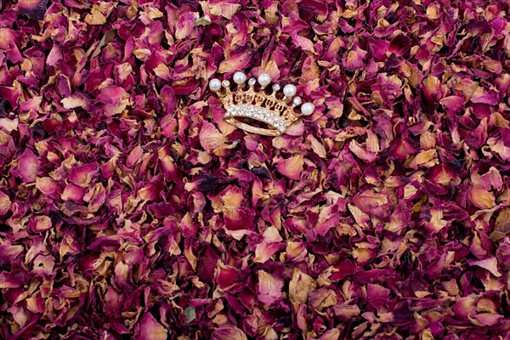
[INFO] the crown at <259, 104> overall length: 2 inches
[INFO] the crown base band at <253, 128> len: 1 inch
[INFO] true length of the crystal-studded band at <257, 115>: 1 inch
[INFO] the crystal-studded band at <257, 115> depth (from camera): 18 inches
